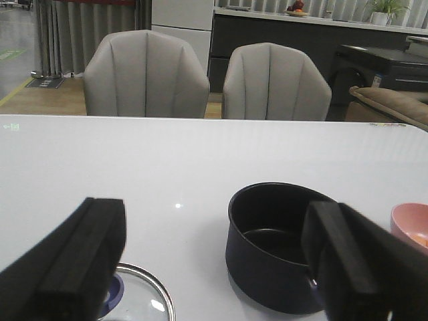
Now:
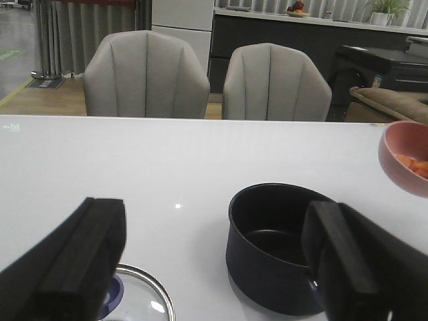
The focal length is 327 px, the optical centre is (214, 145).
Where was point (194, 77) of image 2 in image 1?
[194, 77]
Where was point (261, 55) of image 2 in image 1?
[261, 54]
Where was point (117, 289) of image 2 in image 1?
[117, 288]
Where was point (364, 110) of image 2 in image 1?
[364, 109]
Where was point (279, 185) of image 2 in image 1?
[278, 184]
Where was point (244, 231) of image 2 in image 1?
[244, 230]
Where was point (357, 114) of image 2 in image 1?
[357, 114]
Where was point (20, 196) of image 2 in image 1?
[20, 195]
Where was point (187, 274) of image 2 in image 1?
[187, 273]
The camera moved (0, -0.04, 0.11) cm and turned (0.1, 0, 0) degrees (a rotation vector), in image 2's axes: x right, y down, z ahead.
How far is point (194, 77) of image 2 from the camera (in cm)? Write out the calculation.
Match in image 1: (194, 77)
Lens distortion: small
With the camera's turn undone = (194, 77) rotated by (-0.1, 0, 0) degrees = (194, 78)
Parallax in y = 78 − 77 = 1 px, too small to triangulate
Estimated depth ≈ 123.6 cm
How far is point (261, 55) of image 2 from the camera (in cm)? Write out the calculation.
Match in image 1: (261, 54)
Lens distortion: small
With the camera's turn undone = (261, 54) rotated by (-0.1, 0, 0) degrees = (261, 55)
Parallax in x = 261 − 261 = 0 px, too small to triangulate
Estimated depth ≈ 135.2 cm
